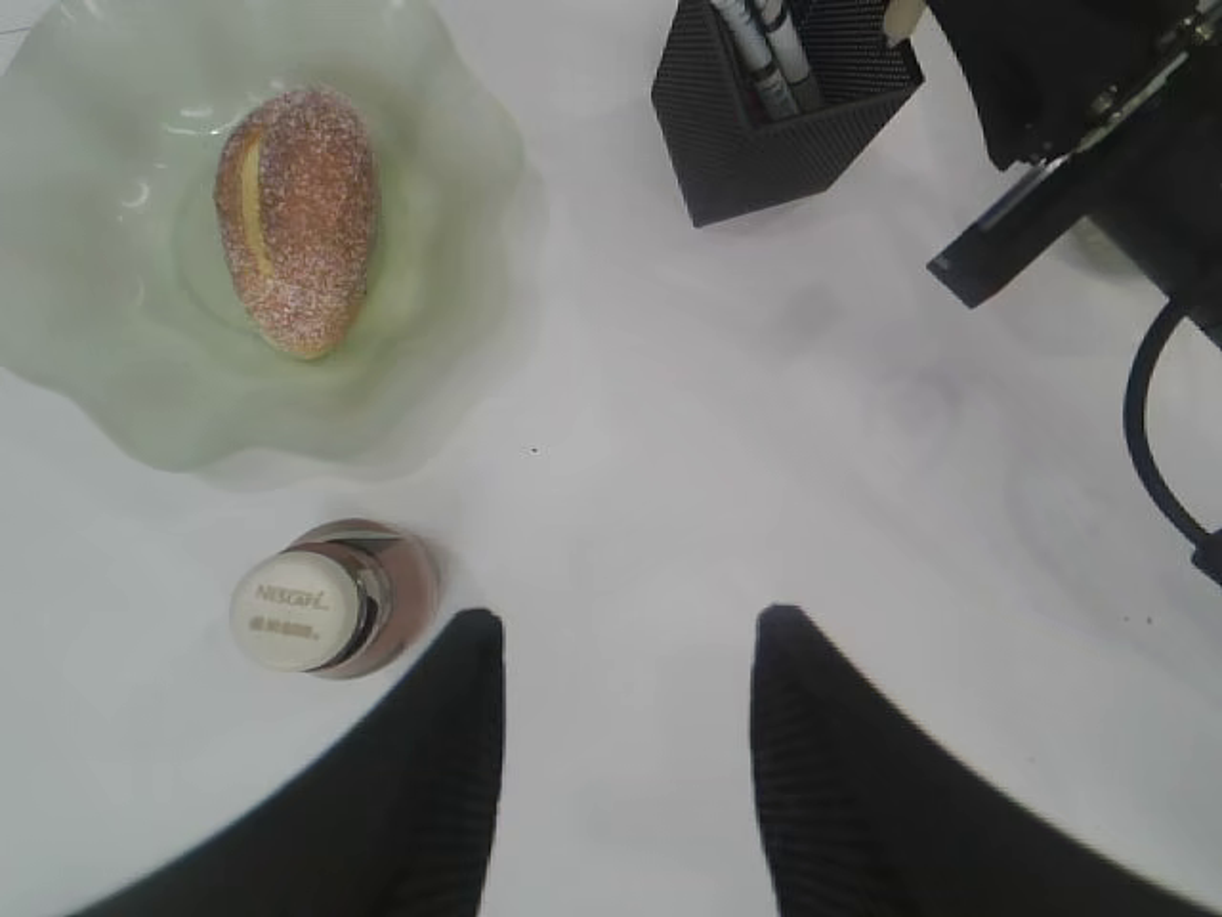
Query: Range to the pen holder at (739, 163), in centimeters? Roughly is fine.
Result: 38
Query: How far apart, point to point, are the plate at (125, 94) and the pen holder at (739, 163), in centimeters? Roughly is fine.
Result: 27
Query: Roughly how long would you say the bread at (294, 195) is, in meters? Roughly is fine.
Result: 0.11
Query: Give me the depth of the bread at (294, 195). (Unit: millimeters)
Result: 369
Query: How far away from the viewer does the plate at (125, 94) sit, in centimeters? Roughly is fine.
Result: 41
